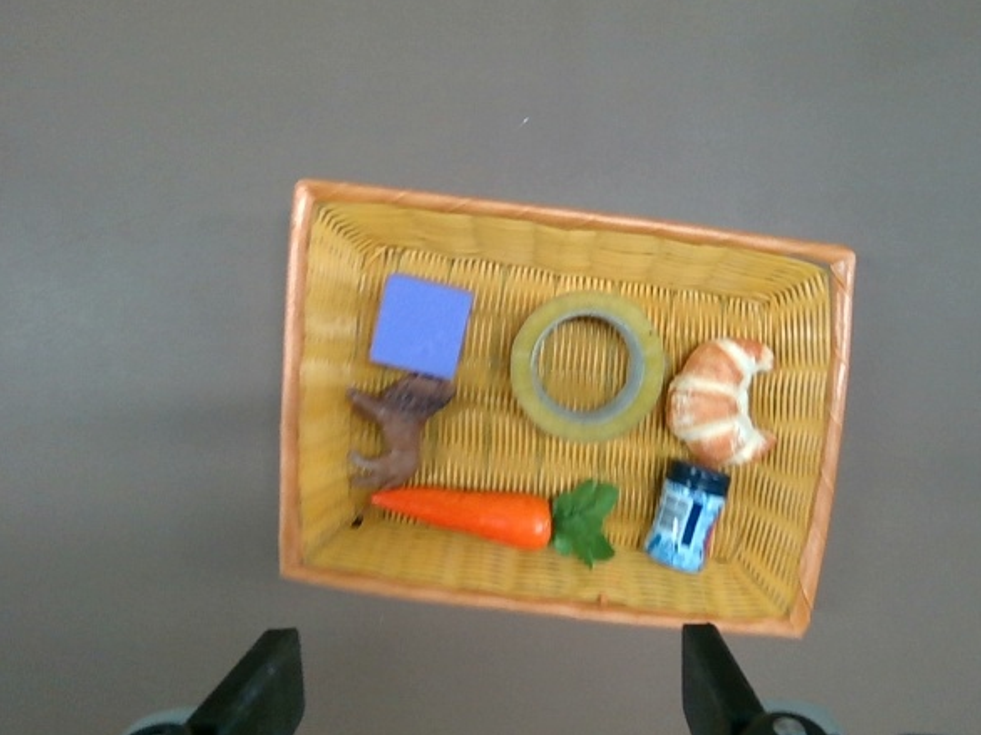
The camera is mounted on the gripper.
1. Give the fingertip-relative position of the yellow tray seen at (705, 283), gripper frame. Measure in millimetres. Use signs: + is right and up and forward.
[+143, +109, +344]
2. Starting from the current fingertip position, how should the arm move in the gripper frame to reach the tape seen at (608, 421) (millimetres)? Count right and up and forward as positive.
[+68, +6, +324]
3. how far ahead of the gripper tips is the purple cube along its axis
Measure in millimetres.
293
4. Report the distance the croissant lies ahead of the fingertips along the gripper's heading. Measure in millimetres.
314
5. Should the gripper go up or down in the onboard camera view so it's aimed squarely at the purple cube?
up
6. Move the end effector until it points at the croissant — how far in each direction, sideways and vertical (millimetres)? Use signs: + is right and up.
[+141, +10]
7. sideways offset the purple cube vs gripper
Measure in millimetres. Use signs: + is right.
-64
